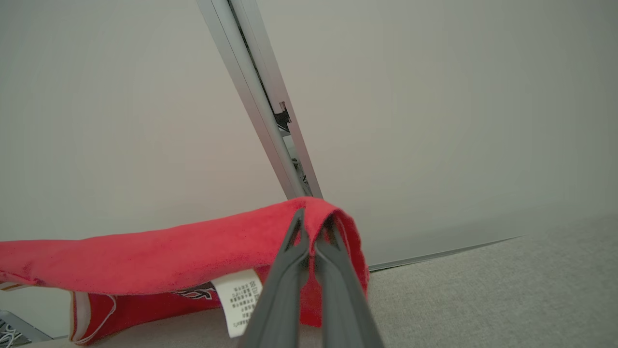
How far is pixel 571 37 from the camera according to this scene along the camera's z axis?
0.299 m

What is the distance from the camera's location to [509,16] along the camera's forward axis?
294mm

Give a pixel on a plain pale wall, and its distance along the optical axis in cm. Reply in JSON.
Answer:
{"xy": [459, 97], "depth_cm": 34.9}

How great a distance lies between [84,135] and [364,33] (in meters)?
0.481

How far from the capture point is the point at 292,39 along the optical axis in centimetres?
32.6

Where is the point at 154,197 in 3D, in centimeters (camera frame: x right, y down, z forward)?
(-29.9, 4.7, 45.6)

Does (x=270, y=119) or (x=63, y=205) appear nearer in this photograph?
(x=270, y=119)

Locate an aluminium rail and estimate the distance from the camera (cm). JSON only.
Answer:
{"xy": [260, 106], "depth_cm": 37.1}

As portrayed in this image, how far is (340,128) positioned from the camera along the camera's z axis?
15.15 inches

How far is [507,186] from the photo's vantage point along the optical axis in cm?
42.0

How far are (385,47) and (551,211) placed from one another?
45.6 cm

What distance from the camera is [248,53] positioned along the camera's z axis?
0.340 m

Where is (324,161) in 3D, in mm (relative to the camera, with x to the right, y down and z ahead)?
(28, -20, 416)

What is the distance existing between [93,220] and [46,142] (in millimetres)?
179

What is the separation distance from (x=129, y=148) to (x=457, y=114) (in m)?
0.543

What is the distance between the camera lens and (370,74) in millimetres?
342

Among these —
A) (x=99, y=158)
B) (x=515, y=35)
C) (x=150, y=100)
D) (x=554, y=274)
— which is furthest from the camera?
(x=99, y=158)

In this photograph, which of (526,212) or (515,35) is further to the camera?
(526,212)

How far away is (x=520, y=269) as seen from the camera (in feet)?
0.659
